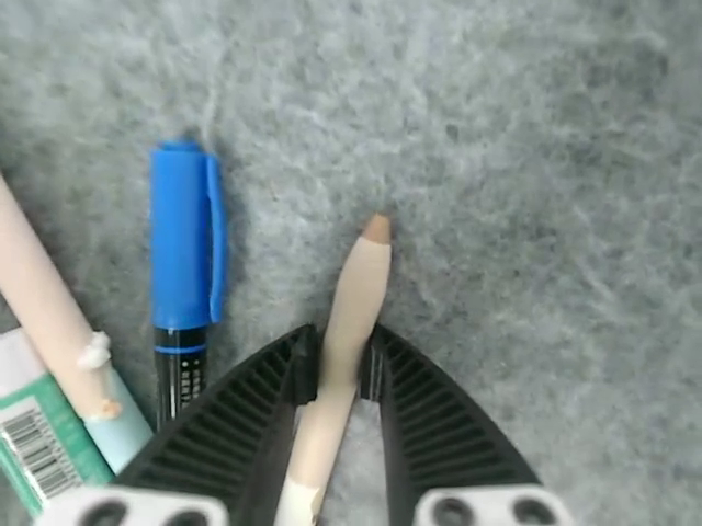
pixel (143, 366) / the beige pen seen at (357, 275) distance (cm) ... 6.5
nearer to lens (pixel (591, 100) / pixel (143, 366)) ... pixel (591, 100)
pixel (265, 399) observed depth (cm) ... 10.3
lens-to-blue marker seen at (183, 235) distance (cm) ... 11.3
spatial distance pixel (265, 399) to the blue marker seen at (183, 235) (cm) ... 4.2
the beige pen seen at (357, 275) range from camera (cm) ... 11.6
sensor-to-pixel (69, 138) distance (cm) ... 12.2
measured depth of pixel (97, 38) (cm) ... 11.6
